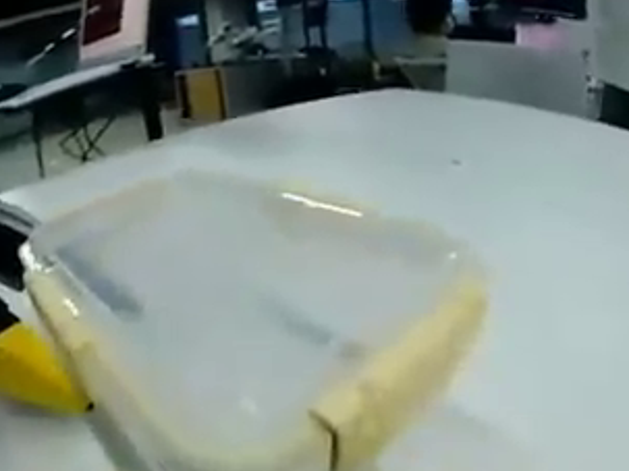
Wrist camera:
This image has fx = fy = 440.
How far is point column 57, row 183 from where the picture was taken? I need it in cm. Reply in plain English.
Depth: 55.5 cm.
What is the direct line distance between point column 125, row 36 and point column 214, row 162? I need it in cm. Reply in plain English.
About 39.0 cm apart.
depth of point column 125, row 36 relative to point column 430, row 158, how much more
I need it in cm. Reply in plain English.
My estimate is 20.4 cm.
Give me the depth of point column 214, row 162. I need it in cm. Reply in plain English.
Close to 53.5 cm.
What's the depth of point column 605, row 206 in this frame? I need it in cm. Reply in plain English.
Point column 605, row 206 sits about 35.8 cm away.
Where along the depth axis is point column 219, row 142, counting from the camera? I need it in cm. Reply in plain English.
Approximately 65.0 cm.
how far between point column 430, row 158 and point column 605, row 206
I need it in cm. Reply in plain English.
Around 20.7 cm.
